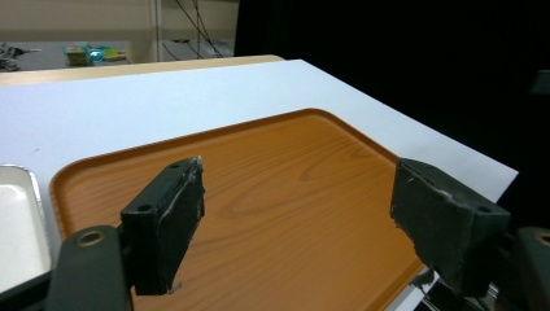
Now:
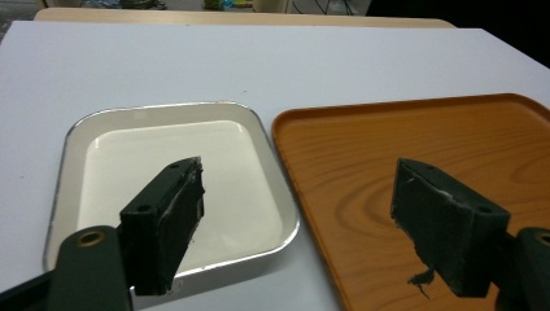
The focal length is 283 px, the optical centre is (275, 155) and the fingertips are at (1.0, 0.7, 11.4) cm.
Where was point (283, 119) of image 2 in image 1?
[69, 171]
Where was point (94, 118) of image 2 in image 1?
out of view
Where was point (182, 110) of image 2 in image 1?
out of view
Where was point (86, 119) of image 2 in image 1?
out of view
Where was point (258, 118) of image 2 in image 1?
[31, 176]
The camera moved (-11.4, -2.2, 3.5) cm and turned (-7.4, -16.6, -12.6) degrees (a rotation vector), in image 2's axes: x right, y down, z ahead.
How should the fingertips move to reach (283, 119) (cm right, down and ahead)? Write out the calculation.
Same point in image 1: (69, 171)
Lens distortion: small
With the camera's turn undone = (69, 171) rotated by (7.4, 16.6, 12.6) degrees = (178, 104)
Parallax in x = 178 - 283 = -105 px
Pixels from centre = 178 - 275 = -97 px
Depth = (focal length * move right - pixels from centre * move ahead) / parallax = (283 * (-11.4) - (-97) * 3.5) / (-105) = (-3226.2 - (-339.5)) / (-105) = -2886.7 / (-105) = 27.5 cm
Right of the camera = (x - centre x) * depth / focal length = (283 - 275) * 27.5 / 283 = 0.8 cm
Down from the camera = (y - centre y) * depth / focal length = (119 - 155) * 27.5 / 283 = -3.5 cm
Offset = (right, down, depth) - fingertips = (0.8, -3.5, 27.5) - (1.0, 0.7, 11.4) = (-0.2, -4.2, 16.1) cm
Would the fingertips close on that exact spot? no
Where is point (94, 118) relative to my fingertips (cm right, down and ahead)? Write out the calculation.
Same point in image 1: out of view, so can't triangulate
Depth by eye: about 23.0 cm
Right of the camera: about -14.9 cm
Down from the camera: about -3.1 cm
Offset = (right, down, depth) - fingertips = (-14.9, -3.1, 23.0) - (1.0, 0.7, 11.4) = (-15.9, -3.8, 11.6) cm
Would the fingertips close on that exact spot? no
